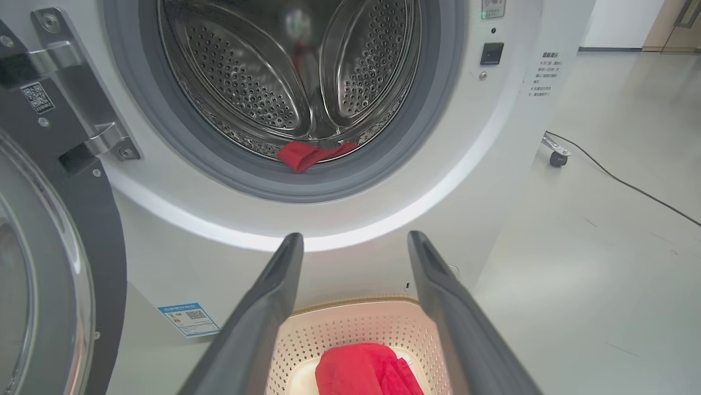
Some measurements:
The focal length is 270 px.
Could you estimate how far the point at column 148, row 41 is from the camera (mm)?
Approx. 224 mm
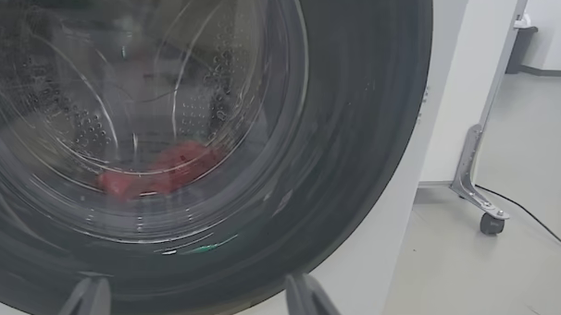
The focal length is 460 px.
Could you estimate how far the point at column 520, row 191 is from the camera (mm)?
Approx. 1417 mm
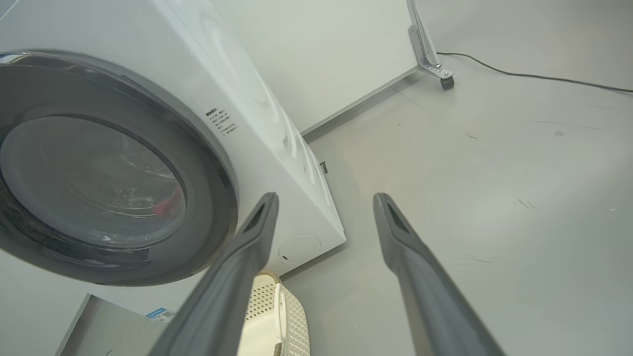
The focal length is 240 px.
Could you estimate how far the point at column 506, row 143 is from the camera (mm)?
Approx. 609 mm
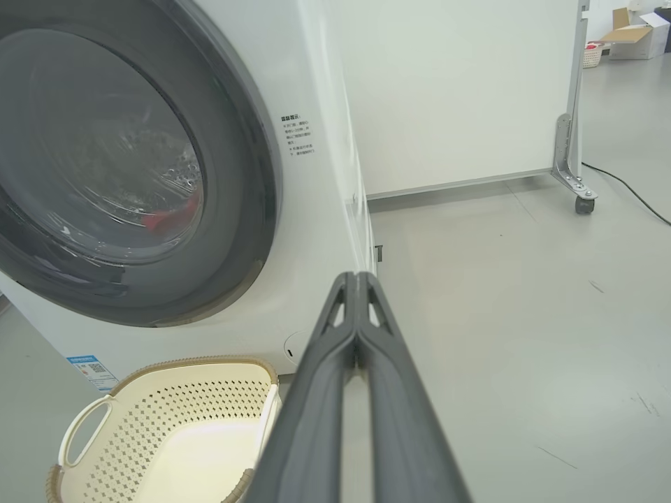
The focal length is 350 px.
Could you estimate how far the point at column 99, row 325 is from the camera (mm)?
Approx. 556 mm
